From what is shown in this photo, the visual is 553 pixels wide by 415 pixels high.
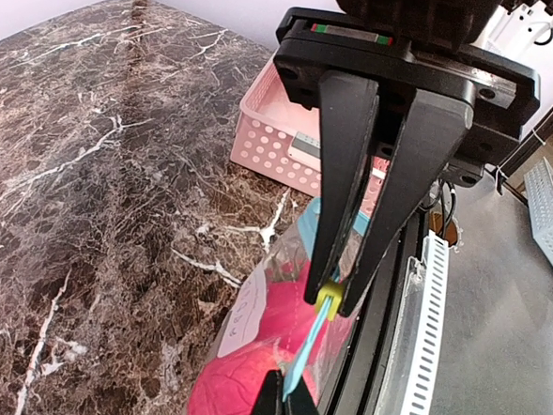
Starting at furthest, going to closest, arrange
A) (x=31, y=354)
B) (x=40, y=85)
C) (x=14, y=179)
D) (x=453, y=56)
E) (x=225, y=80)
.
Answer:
(x=225, y=80)
(x=40, y=85)
(x=14, y=179)
(x=31, y=354)
(x=453, y=56)

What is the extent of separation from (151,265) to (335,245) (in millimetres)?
213

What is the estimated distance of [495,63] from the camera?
0.082 meters

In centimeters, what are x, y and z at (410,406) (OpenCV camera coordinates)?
(13.4, 19.8, 26.0)

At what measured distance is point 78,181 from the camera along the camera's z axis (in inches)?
11.37

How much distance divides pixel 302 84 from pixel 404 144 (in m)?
0.050

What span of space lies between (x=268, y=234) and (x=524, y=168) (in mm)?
732

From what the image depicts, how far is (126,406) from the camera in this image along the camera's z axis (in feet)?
0.628

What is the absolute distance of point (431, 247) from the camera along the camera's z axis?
1.339 ft

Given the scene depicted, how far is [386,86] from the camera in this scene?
0.096 m

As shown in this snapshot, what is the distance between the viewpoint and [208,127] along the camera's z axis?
40.3cm

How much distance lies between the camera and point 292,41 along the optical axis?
104 millimetres

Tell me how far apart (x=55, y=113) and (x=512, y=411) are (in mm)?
706

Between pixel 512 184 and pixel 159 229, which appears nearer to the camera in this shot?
pixel 159 229

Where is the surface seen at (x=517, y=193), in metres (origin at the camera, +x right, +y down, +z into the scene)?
(0.601, -0.035, 0.647)

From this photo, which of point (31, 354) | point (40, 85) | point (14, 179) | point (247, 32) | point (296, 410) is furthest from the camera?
point (247, 32)

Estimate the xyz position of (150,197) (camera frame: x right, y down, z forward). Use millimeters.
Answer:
(-127, -10, 310)

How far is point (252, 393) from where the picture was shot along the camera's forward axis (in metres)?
0.122

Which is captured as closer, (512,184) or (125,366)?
(125,366)

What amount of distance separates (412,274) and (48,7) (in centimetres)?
81.3

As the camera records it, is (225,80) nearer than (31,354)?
No

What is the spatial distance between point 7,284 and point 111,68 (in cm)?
35.1

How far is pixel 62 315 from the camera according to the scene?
212mm
